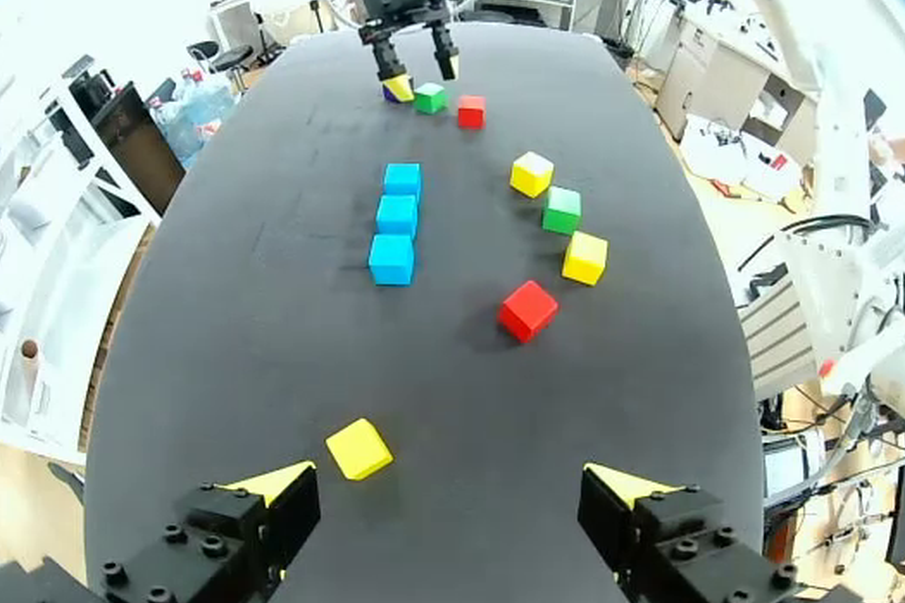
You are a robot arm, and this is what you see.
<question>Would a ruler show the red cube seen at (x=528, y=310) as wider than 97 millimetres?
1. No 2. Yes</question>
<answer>1</answer>
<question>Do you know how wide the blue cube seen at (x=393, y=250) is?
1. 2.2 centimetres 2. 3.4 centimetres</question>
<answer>2</answer>
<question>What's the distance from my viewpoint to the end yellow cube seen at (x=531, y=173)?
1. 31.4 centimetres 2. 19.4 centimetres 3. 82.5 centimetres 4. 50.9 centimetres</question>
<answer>1</answer>
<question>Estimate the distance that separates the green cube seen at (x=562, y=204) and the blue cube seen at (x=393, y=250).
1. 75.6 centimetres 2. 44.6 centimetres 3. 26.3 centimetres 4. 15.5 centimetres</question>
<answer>4</answer>
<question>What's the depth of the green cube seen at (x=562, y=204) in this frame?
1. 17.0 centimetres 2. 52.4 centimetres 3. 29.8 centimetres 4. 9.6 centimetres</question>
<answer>3</answer>
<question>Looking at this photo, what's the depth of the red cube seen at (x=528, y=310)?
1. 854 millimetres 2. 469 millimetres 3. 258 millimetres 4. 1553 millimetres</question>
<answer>3</answer>
